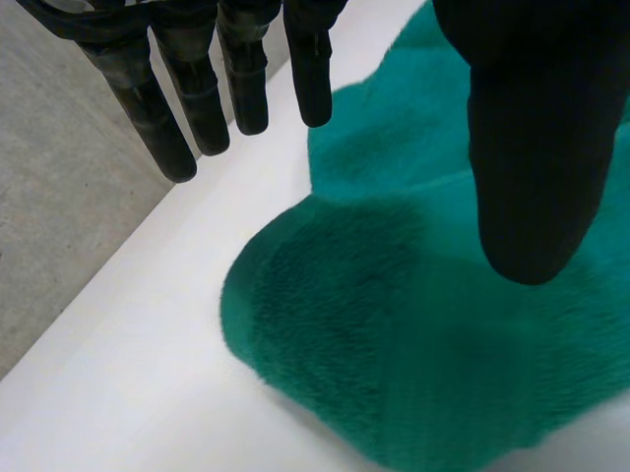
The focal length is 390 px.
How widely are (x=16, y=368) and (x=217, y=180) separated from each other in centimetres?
33.7

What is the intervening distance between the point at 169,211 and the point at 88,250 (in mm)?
125

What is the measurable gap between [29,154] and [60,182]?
0.046 meters

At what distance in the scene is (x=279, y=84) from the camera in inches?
24.97

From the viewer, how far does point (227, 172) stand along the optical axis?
1.655 feet

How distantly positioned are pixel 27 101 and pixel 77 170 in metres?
0.095

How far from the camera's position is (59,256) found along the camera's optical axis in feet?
1.663

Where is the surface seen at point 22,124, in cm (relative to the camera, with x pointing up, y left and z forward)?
(14.2, 36.2, 47.2)

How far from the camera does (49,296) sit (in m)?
0.503

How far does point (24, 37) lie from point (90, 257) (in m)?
0.280

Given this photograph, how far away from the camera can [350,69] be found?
52.6cm

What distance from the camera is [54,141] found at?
0.493 metres

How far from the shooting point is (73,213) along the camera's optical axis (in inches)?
20.19

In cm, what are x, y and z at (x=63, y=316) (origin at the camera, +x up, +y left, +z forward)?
(-9.9, 32.5, 49.3)

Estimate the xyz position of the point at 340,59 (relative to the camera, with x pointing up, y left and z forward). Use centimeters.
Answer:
(26.5, -3.5, 56.6)

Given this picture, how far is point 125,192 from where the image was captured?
0.552 m

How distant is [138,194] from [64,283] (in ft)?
0.510

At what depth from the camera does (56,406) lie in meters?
0.365
